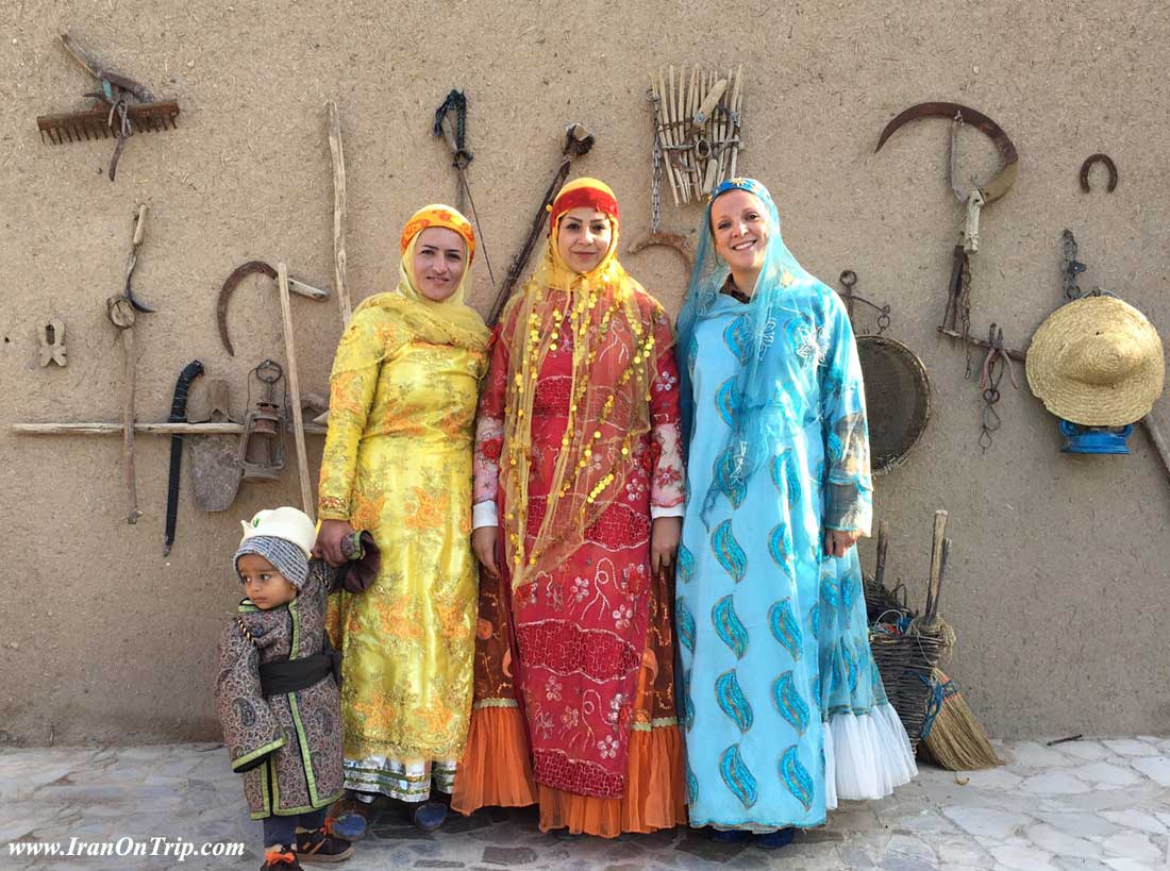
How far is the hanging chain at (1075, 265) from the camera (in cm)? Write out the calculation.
Edges: (1068, 229), (1068, 302)
Real size ≈ 27.4 cm
Size in pixels = 302 − 229 = 73 px
Focal length ≈ 920 px
Distance = focal length × real size / size in pixels = 920 × 27.4 / 73 = 345.3 cm
